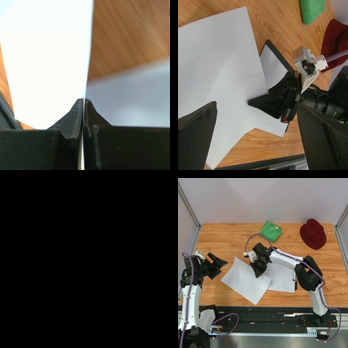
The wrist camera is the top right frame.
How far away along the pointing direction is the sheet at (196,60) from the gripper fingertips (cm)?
13.0 cm.

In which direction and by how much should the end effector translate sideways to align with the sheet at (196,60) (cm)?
11.0 cm left.

